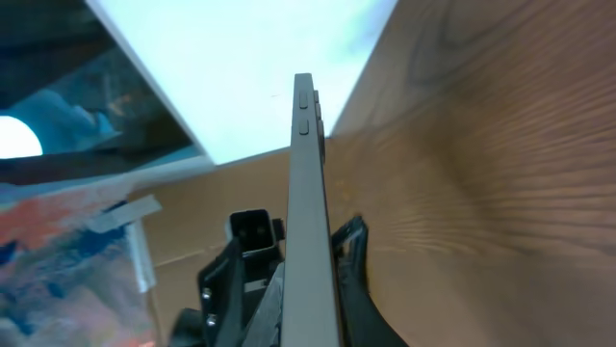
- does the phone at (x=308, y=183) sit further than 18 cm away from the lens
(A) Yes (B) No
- (B) No
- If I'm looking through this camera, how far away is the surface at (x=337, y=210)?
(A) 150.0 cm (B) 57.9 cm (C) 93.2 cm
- (C) 93.2 cm
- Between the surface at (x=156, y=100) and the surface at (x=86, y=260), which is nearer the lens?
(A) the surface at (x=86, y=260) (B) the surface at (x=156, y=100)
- (B) the surface at (x=156, y=100)
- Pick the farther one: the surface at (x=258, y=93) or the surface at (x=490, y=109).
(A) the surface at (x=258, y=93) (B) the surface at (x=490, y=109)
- (A) the surface at (x=258, y=93)
